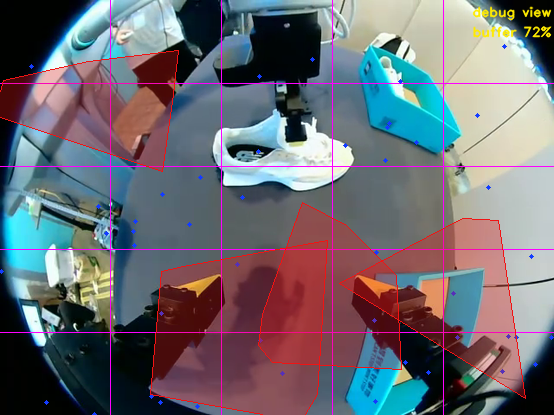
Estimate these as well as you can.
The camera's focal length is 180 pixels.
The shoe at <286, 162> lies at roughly 0.31 m from the camera.
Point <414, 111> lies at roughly 0.34 m from the camera.
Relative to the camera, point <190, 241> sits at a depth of 0.34 m.
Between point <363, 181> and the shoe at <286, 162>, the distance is 0.21 m.
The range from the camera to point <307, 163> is 0.33 m.
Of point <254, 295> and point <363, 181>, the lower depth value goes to point <254, 295>.
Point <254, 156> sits 0.35 m from the camera.
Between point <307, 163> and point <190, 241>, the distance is 0.29 m.
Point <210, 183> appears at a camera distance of 0.37 m.
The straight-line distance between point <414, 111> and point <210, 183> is 0.55 m.
